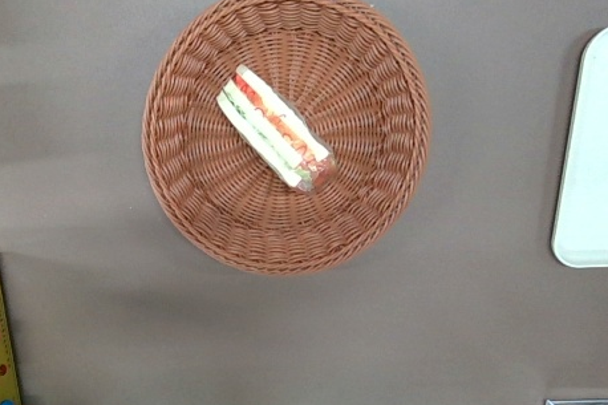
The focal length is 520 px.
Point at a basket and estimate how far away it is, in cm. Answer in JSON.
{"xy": [315, 43], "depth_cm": 53.5}
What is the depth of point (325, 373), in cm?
67.0
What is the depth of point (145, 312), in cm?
65.2
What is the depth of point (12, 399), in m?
0.655
